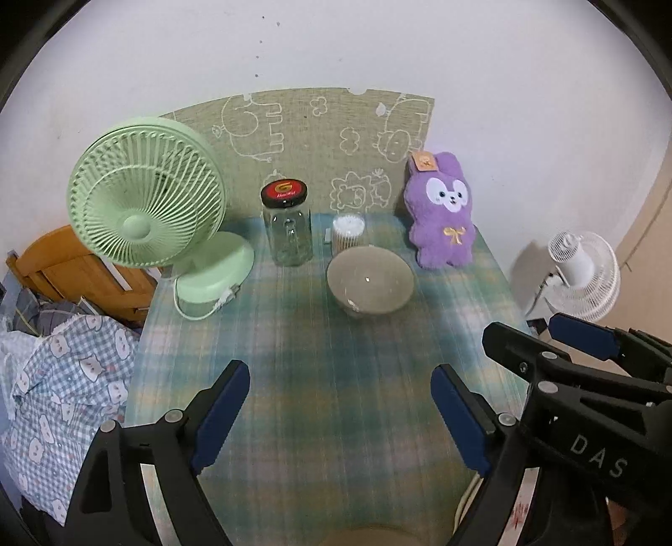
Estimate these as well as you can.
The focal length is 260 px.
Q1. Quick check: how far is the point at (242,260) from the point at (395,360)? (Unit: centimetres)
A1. Approximately 31.2 cm

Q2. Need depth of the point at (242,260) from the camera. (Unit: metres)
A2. Approximately 0.442 m

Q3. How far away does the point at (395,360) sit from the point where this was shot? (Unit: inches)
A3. Approximately 14.0 in

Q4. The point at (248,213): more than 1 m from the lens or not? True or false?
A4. False

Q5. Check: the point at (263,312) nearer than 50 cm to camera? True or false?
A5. True

